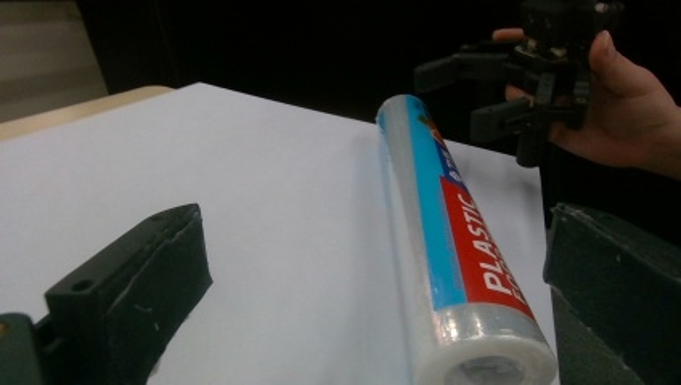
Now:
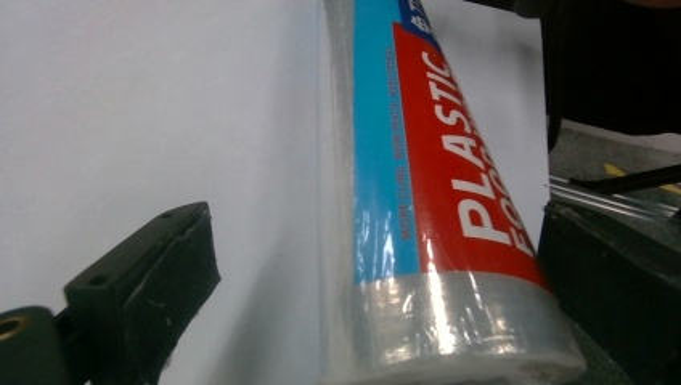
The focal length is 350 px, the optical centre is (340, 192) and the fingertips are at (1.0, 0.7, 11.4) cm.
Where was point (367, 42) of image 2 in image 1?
[424, 188]
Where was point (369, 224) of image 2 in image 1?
[437, 284]
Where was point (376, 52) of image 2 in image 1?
[431, 194]
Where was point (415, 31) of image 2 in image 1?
[452, 181]
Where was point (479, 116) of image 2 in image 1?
[495, 232]
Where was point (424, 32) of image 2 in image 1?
[458, 182]
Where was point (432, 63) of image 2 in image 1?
[464, 200]
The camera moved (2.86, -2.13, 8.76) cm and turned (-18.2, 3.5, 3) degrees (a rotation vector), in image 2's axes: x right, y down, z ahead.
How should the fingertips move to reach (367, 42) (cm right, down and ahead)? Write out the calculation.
In image 1: (424, 188)
Lens distortion: small
Without the rotation = (424, 188) rotated by (18.2, -3.5, -3) degrees = (402, 69)
Parallax in x = 402 - 367 = 35 px
Pixels from centre = 402 - 340 = 62 px
Depth = (focal length * move right - pixels from centre * move ahead) / parallax = (350 * 2.86 - 62 * 8.76) / 35 = (1001 - 543.12) / 35 = 457.88 / 35 = 13.1 cm
Right of the camera = (x - centre x) * depth / focal length = (367 - 340) * 13.1 / 350 = 1.0 cm
Down from the camera = (y - centre y) * depth / focal length = (42 - 192) * 13.1 / 350 = -5.6 cm
From the fingertips = (right, down, depth) - fingertips = (1.0, -5.6, 13.1) - (1.0, 0.7, 11.4) = (0.0, -6.3, 1.7) cm
Is that point where the fingertips would close? no
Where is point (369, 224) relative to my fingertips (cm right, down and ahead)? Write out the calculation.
In image 1: (437, 284)
Lens distortion: small
Without the rotation = (437, 284) rotated by (18.2, -3.5, -3) degrees = (413, 166)
Parallax in y = 166 - 224 = -58 px
Pixels from centre = 166 - 192 = -26 px
Depth = (focal length * move down - pixels from centre * move ahead) / parallax = (350 * (-2.13) - (-26) * 8.76) / (-58) = (-745.5 - (-227.76)) / (-58) = -517.74 / (-58) = 8.9 cm
Right of the camera = (x - centre x) * depth / focal length = (369 - 340) * 8.9 / 350 = 0.7 cm
Down from the camera = (y - centre y) * depth / focal length = (224 - 192) * 8.9 / 350 = 0.8 cm
From the fingertips = (right, down, depth) - fingertips = (0.7, 0.8, 8.9) - (1.0, 0.7, 11.4) = (-0.3, 0.1, -2.5) cm
Is that point where the fingertips would close? yes
